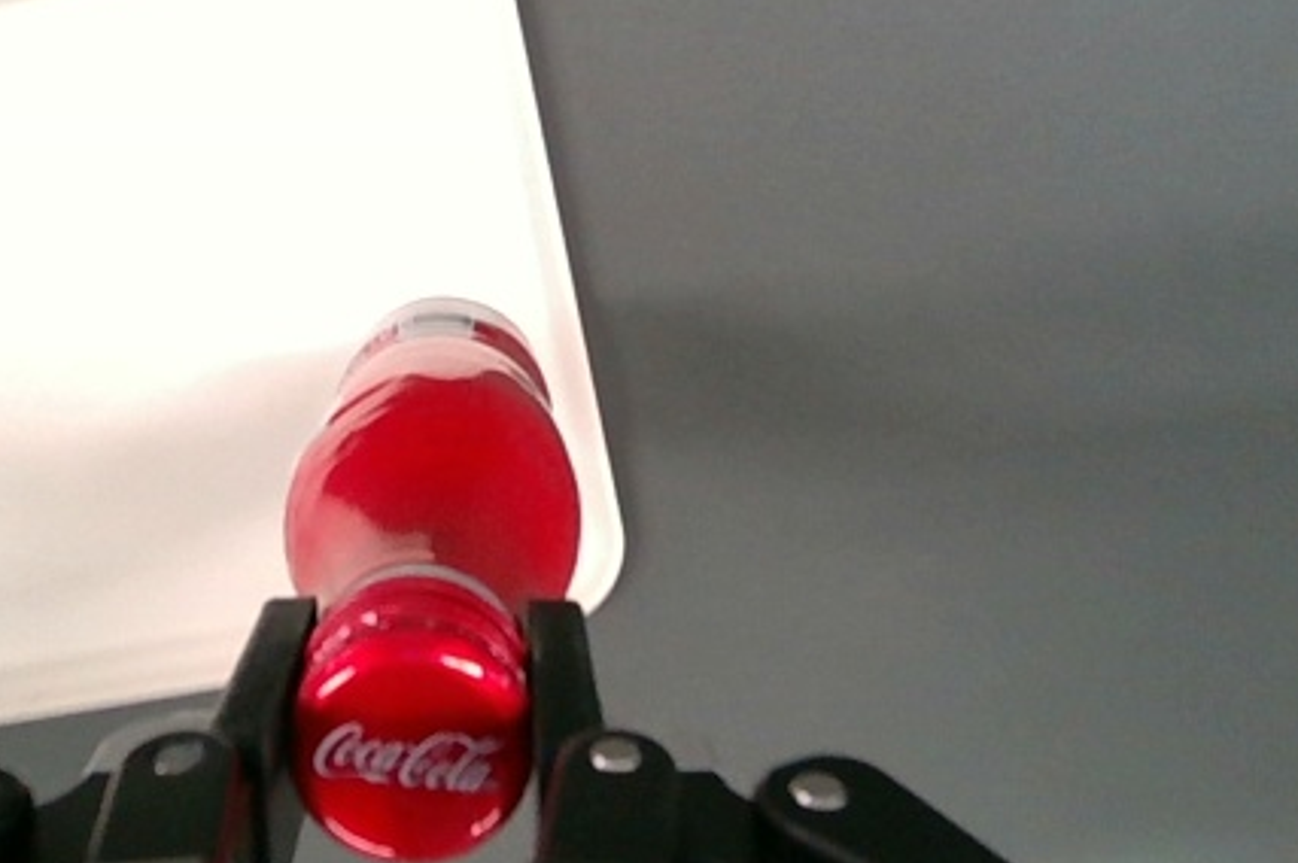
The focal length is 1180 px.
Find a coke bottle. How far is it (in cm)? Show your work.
Position in the image: (430, 502)
Edge pixels: (293, 580), (569, 580)
Span in the image = 569 − 293 = 276 px
Actual span ≈ 4.2 cm
Distance from the camera = focal length × actual span ÷ span in the image = 1180 × 4.2 ÷ 276 = 18.0 cm
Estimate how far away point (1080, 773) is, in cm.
44.5
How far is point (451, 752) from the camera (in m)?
0.127
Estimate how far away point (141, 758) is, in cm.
10.7
